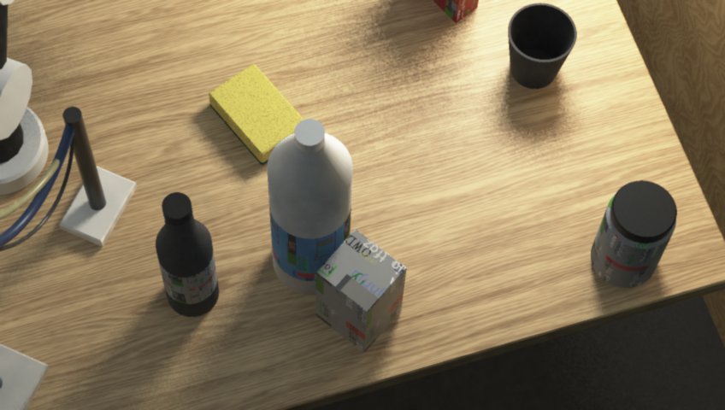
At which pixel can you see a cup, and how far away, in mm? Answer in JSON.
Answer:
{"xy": [539, 43], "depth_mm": 1941}

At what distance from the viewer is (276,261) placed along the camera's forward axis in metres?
1.776

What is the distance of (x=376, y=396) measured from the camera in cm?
249.2

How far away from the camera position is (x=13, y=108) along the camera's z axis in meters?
1.733

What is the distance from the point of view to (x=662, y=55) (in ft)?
8.109

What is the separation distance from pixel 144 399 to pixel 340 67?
480 millimetres

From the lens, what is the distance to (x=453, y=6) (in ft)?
6.380

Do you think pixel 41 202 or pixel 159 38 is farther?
pixel 159 38

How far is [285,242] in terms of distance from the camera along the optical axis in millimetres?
1697

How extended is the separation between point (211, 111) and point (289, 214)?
0.325 meters

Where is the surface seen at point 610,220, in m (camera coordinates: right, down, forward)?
(0.270, 0.017, 1.724)

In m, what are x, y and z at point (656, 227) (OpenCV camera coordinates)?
(0.317, 0.024, 1.703)

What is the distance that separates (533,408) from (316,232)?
94.1 centimetres

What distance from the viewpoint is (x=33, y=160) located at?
1.834 m

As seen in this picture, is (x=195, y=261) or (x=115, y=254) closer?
(x=195, y=261)

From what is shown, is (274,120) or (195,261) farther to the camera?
(274,120)

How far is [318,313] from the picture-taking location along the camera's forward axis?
70.12 inches

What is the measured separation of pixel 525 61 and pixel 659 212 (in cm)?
26.7
